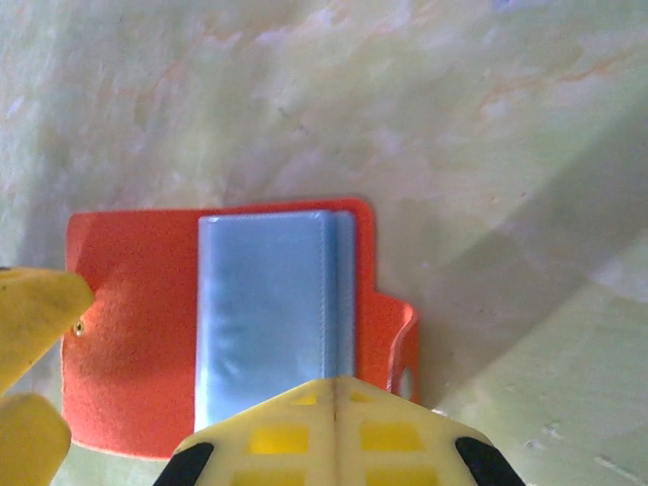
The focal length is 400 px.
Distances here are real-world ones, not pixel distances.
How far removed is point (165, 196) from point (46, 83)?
0.487 feet

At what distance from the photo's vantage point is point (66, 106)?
237 millimetres

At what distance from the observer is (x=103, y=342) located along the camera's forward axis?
6.74 inches

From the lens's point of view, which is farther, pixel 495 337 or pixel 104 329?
pixel 104 329

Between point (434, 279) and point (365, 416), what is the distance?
0.056 meters

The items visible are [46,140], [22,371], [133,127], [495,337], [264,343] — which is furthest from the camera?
[46,140]

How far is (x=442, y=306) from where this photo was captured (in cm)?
11.6

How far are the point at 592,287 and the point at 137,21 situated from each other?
229 millimetres

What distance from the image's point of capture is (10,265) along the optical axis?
277 millimetres

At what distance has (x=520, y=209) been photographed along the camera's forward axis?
4.14 inches

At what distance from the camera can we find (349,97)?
0.133 m

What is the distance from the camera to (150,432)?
16.2 cm

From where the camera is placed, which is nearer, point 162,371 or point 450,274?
point 450,274

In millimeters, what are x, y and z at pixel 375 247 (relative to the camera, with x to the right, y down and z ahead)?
(16, 1, 128)

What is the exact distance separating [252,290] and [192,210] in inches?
1.97

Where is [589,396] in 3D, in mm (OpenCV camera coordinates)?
(65, 38, 96)

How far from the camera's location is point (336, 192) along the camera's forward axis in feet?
0.445

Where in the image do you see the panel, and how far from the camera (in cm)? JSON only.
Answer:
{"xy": [263, 304], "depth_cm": 13.2}
